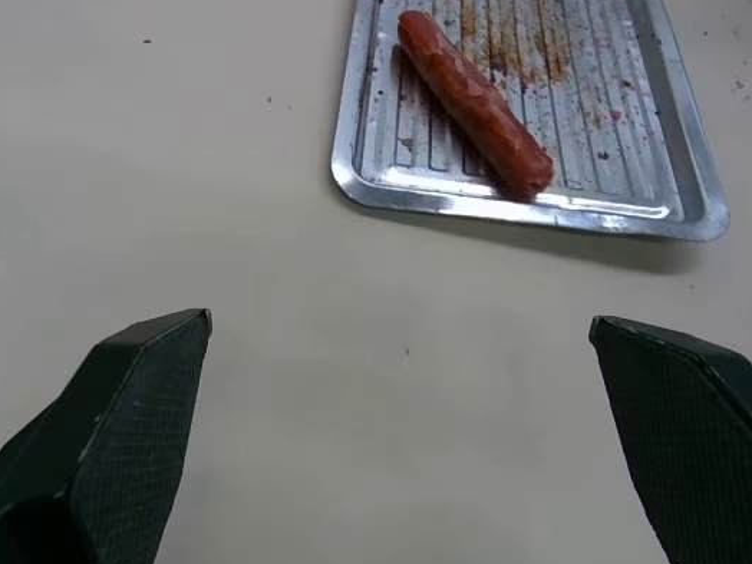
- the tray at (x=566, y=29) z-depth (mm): 235
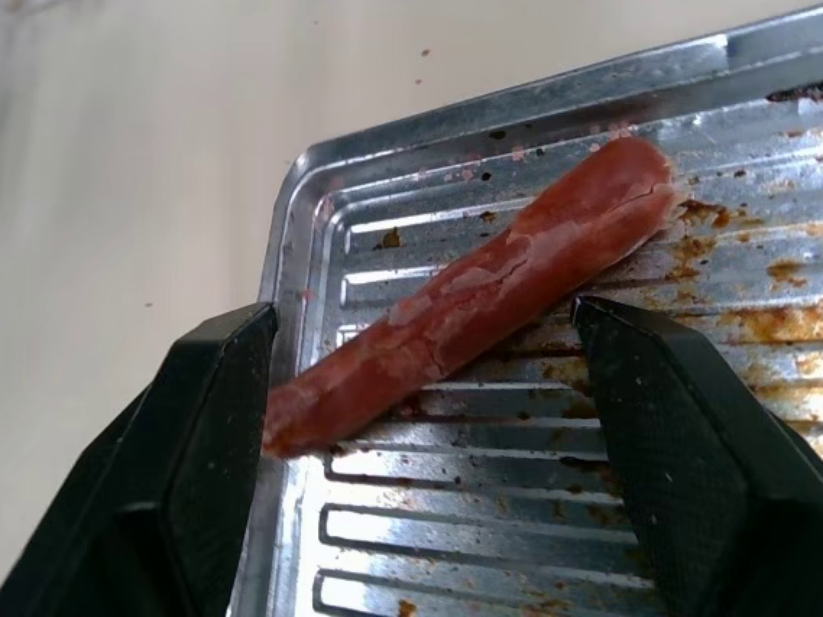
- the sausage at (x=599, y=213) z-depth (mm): 96
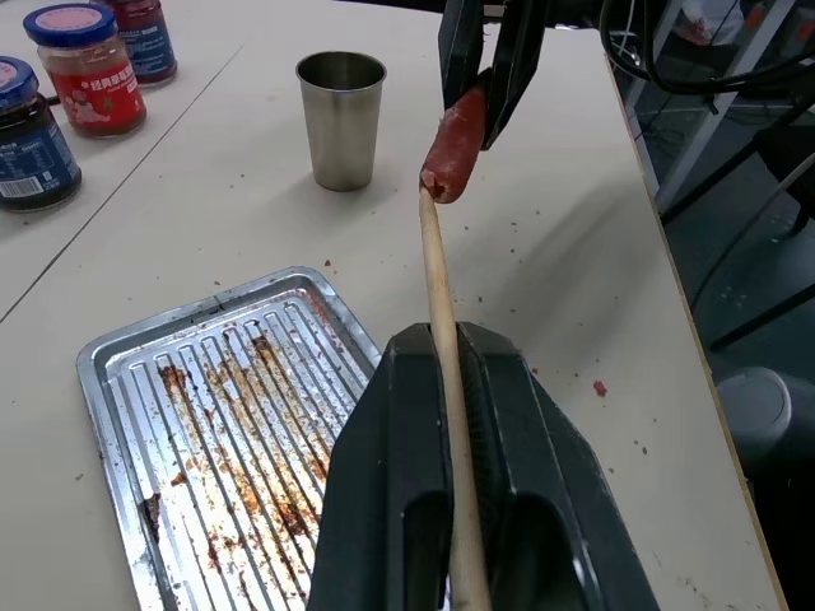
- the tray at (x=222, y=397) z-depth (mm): 251
